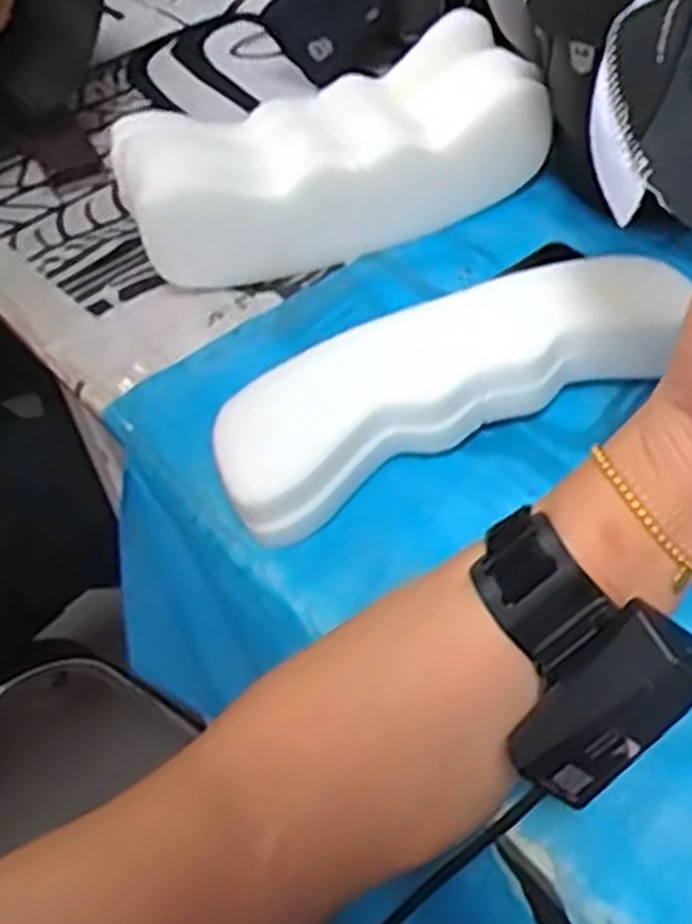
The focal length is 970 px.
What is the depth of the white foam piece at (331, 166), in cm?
63.4
